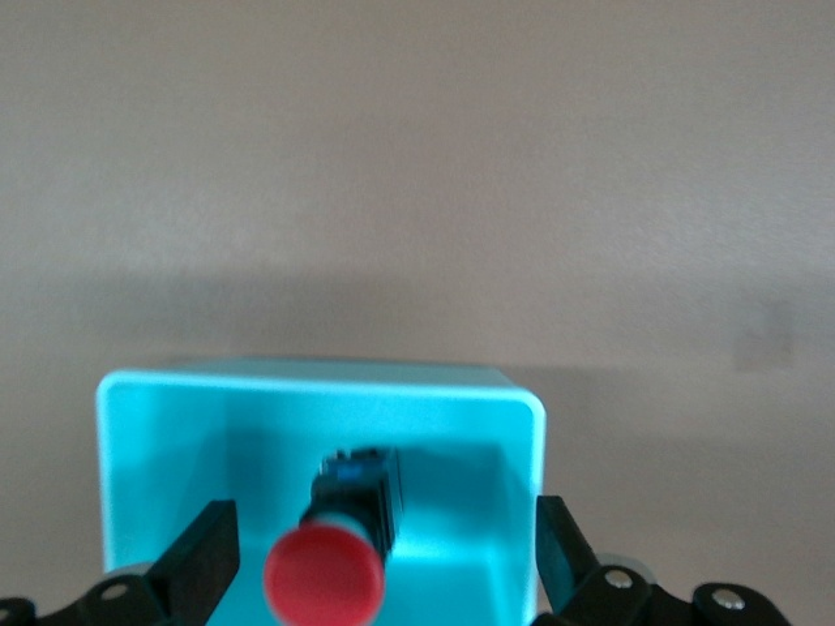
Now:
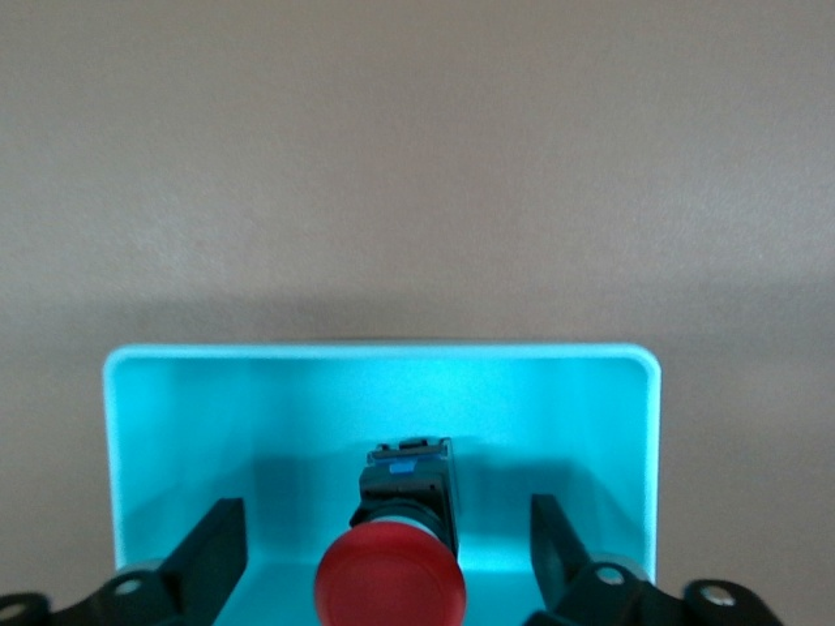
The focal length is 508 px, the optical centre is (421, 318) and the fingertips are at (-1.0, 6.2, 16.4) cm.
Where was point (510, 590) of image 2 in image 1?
[442, 577]
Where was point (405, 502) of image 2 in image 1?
[344, 506]
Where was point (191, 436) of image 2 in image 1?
[172, 441]
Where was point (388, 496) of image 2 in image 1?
[332, 499]
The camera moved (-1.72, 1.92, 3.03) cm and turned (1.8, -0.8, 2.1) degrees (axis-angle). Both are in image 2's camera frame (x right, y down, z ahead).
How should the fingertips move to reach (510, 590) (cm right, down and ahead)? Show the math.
In image 1: (442, 577)
Lens distortion: small
Without the rotation = (442, 577) rotated by (-1.8, 0.8, -2.1) degrees = (459, 597)
Disparity in x = 459 - 510 = -51 px
Pixels from centre = 459 - 421 = 38 px
Depth = (focal length · move right - pixels from centre · move ahead) / disparity = (508 · (-1.72) - 38 · 3.03) / (-51) = (-873.76 - 115.14) / (-51) = -988.9 / (-51) = 19.4 cm
Right of the camera = (x - centre x) · depth / focal length = (510 - 421) · 19.4 / 508 = 3.4 cm
Down from the camera = (y - centre y) · depth / focal length = (590 - 318) · 19.4 / 508 = 10.4 cm
Offset = (right, down, depth) - fingertips = (3.4, 10.4, 19.4) - (-1.0, 6.2, 16.4) = (4.4, 4.2, 3.0) cm
Between the fingers? no
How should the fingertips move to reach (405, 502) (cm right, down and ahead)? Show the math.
In image 1: (344, 506)
Lens distortion: small
Without the rotation = (344, 506) rotated by (-1.8, 0.8, -2.1) degrees = (358, 527)
Disparity in x = 358 - 405 = -47 px
Pixels from centre = 358 - 421 = -63 px
Depth = (focal length · move right - pixels from centre · move ahead) / disparity = (508 · (-1.72) - (-63) · 3.03) / (-47) = (-873.76 - (-190.89)) / (-47) = -682.87 / (-47) = 14.5 cm
Right of the camera = (x - centre x) · depth / focal length = (405 - 421) · 14.5 / 508 = -0.5 cm
Down from the camera = (y - centre y) · depth / focal length = (502 - 318) · 14.5 / 508 = 5.3 cm
Offset = (right, down, depth) - fingertips = (-0.5, 5.3, 14.5) - (-1.0, 6.2, 16.4) = (0.5, -0.9, -1.9) cm
Between the fingers? maybe
